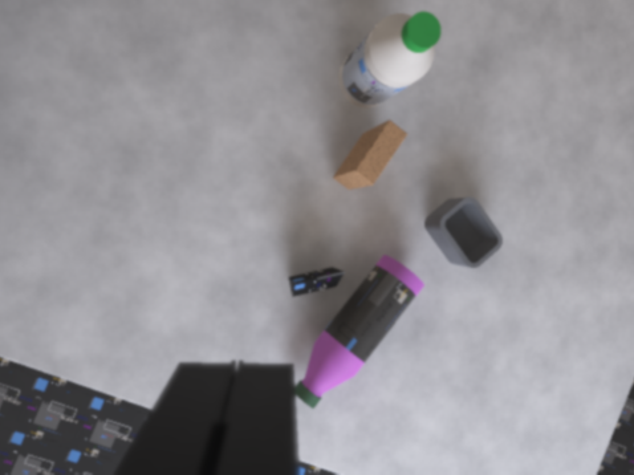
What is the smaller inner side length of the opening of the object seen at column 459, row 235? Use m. 0.043 meters
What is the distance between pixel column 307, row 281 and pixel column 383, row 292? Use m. 0.082 meters
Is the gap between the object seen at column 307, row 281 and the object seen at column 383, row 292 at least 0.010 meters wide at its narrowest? Yes
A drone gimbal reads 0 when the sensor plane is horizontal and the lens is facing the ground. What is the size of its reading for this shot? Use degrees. 14°
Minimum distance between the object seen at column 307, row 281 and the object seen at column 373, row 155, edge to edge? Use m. 0.089 meters
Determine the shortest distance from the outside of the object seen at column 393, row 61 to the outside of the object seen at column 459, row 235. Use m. 0.137 meters
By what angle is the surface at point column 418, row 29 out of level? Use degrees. 0°
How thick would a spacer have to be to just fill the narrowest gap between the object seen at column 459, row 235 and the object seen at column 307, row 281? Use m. 0.120 meters
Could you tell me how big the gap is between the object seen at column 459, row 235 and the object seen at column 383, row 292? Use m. 0.052 meters
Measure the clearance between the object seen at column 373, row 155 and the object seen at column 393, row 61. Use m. 0.029 meters
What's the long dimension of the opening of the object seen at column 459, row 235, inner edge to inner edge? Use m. 0.060 meters
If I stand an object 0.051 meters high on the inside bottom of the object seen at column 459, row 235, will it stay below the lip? No
